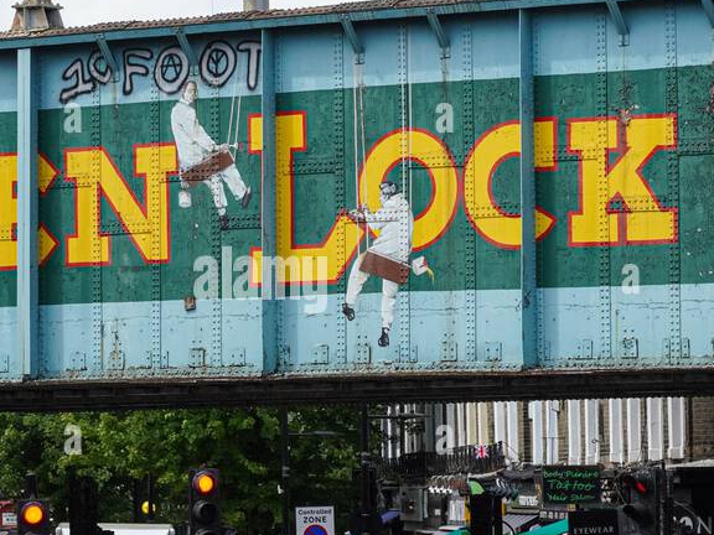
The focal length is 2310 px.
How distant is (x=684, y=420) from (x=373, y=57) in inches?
649

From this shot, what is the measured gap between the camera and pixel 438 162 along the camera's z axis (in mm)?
28760

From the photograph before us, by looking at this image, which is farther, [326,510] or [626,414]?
[626,414]

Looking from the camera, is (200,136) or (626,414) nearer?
(200,136)

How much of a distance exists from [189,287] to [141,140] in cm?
205

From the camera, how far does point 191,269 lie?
29.4 meters

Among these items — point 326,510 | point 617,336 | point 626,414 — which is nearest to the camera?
point 617,336

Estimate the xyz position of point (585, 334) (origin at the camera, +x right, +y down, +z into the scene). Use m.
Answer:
(2.77, 0.82, 28.16)

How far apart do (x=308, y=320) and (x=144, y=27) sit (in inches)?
169

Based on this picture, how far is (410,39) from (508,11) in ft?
4.21

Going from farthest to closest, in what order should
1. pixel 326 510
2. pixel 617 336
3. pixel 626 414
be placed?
pixel 626 414 → pixel 326 510 → pixel 617 336

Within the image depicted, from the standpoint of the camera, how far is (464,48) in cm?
2883

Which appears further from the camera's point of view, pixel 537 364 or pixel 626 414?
pixel 626 414

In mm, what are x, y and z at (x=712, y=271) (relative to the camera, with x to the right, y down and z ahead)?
(4227, 55, 27790)

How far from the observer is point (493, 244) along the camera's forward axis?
28507 millimetres

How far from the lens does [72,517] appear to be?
85.4 ft

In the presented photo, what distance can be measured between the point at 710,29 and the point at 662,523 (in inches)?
256

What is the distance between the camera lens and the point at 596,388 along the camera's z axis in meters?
29.6

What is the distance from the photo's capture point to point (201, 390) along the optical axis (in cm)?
3020

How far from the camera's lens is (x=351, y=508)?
73108 millimetres

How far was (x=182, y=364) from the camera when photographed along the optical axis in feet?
96.3

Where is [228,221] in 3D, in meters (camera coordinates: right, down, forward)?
(-1.63, -0.59, 29.36)

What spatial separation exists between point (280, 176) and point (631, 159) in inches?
174
